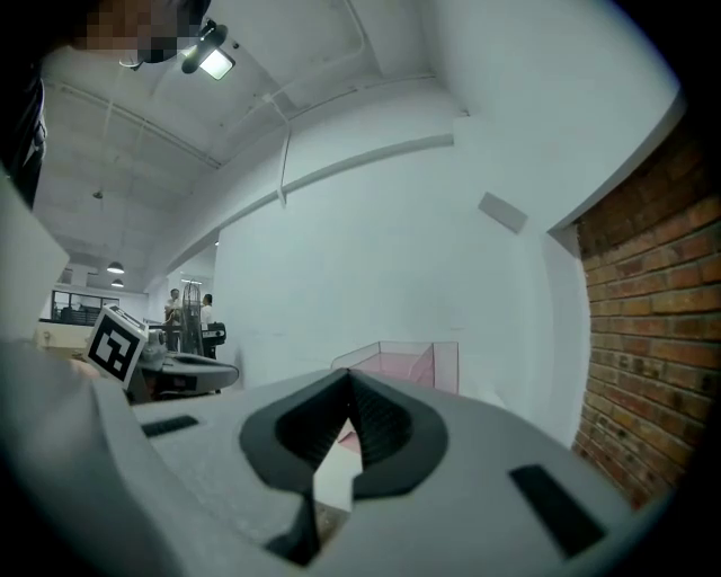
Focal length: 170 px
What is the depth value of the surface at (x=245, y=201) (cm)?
130.5 cm
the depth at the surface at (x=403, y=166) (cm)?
85.2 cm
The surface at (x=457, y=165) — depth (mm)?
737 mm
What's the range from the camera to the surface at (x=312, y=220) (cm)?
103.5 cm
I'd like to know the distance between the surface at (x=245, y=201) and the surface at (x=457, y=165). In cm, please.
168.4 cm
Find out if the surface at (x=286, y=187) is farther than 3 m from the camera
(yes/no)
No
